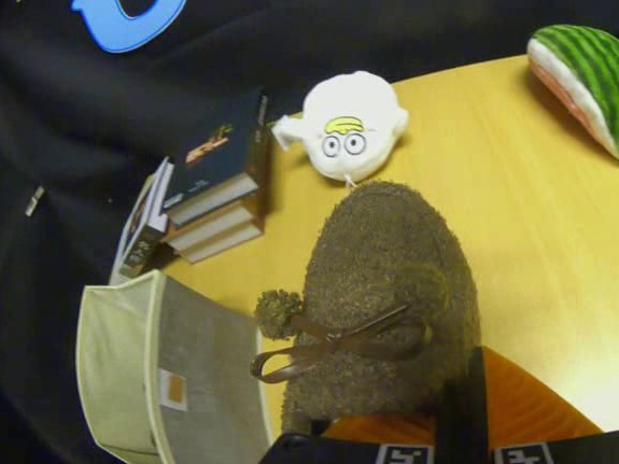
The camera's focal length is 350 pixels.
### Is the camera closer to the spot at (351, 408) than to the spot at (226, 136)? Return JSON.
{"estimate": true}

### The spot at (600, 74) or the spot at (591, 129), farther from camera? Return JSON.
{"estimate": "spot at (591, 129)"}

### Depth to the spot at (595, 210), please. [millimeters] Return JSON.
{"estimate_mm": 305}

